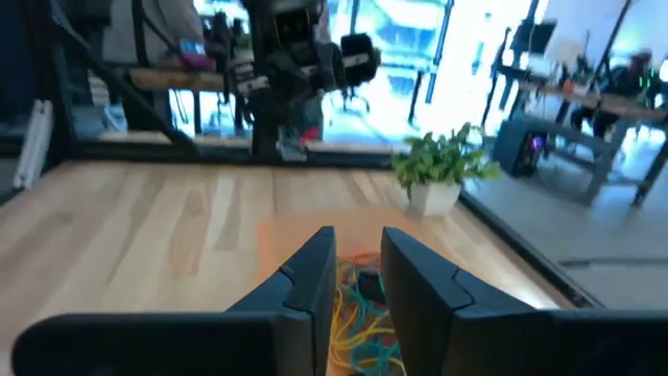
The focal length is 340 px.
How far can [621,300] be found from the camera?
1.836 m

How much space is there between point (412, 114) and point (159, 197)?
13.699 ft

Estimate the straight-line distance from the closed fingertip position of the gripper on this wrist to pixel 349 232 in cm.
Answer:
38.0

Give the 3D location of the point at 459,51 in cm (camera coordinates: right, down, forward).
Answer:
(153.9, -164.8, 412.1)

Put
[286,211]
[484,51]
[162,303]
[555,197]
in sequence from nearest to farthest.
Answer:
1. [162,303]
2. [286,211]
3. [555,197]
4. [484,51]

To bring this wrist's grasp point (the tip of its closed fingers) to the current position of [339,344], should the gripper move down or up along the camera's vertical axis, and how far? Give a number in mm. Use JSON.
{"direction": "down", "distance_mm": 129}

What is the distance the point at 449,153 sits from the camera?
1.718ft

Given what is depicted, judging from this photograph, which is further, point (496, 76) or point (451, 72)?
point (451, 72)

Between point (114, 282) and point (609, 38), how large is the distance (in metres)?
4.434

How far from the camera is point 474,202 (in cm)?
61.6

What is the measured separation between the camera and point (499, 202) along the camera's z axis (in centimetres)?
280.2

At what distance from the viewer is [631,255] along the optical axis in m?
2.269

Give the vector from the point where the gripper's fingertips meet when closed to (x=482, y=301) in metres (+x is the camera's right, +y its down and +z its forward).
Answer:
(0.017, 0.003, -0.046)

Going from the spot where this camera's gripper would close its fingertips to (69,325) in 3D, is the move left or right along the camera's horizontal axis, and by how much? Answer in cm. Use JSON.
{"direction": "left", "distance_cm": 3.7}

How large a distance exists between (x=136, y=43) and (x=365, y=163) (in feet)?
5.444

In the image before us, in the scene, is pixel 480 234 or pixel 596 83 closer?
pixel 480 234

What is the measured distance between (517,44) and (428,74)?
1.010 m

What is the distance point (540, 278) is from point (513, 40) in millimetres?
3907

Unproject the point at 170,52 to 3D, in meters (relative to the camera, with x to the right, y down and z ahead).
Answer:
(-0.904, -0.748, 1.881)

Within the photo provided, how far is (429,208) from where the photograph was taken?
0.577m

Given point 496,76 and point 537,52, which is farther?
point 496,76

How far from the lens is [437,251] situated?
0.494 meters

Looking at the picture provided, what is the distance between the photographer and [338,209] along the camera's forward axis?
0.571 m

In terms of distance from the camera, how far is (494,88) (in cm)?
376.3

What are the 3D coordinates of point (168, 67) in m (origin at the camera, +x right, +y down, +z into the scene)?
(-0.838, -0.610, 1.723)

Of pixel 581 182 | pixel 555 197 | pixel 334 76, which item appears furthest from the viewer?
pixel 581 182

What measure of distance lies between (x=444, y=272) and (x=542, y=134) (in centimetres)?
370.2
